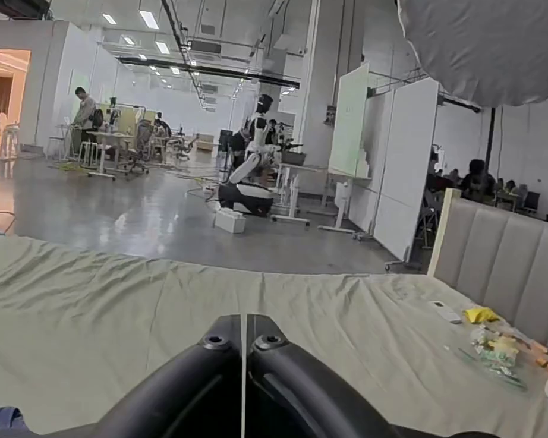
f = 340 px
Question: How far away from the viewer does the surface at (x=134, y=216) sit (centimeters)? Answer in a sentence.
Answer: From the viewpoint of this photo, the surface at (x=134, y=216) is 339.5 cm away.

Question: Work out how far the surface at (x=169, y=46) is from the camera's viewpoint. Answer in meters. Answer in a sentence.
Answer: The camera sees the surface at (x=169, y=46) at a depth of 6.957 m.

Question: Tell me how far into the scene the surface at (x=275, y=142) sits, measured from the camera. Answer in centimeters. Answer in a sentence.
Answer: The surface at (x=275, y=142) sits 438.8 cm from the camera.

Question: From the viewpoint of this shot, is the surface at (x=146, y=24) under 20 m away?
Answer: Yes

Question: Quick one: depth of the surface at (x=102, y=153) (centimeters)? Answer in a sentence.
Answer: The camera sees the surface at (x=102, y=153) at a depth of 516.3 cm.

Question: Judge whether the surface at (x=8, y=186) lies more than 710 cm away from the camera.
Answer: No

